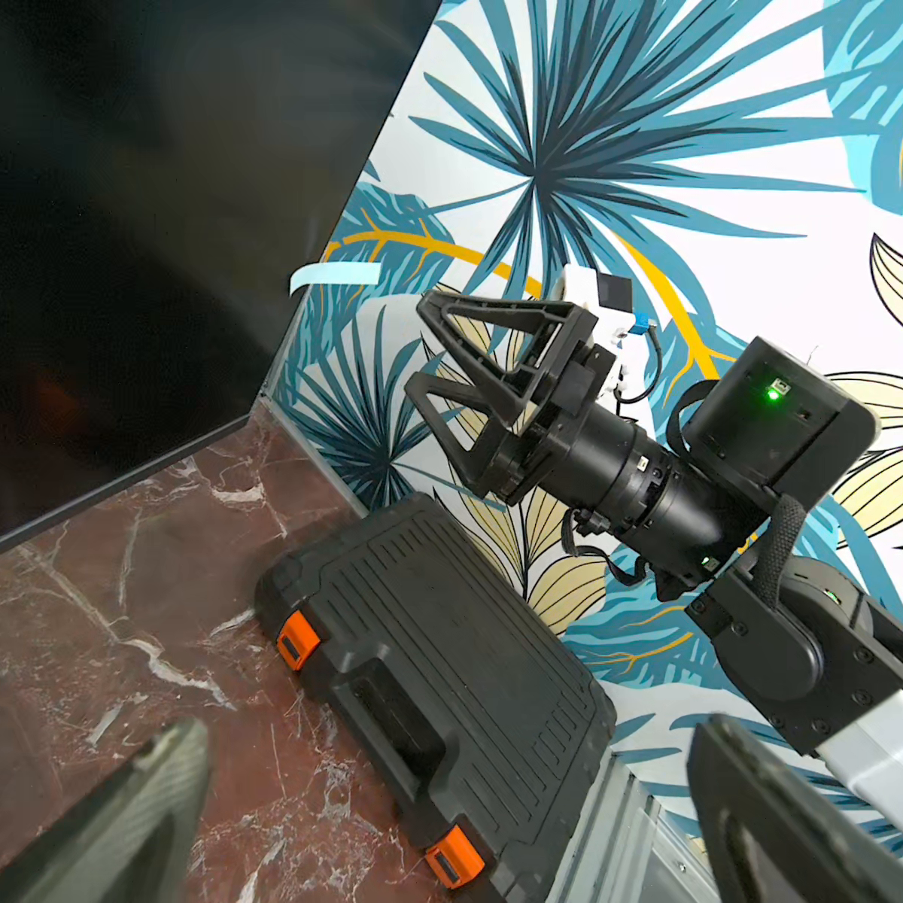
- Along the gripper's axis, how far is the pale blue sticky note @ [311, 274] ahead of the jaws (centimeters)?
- 33.0 centimeters
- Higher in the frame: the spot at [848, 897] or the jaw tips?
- the jaw tips
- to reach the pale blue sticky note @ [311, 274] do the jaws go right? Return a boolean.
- false
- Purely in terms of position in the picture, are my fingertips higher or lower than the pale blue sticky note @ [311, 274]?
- lower
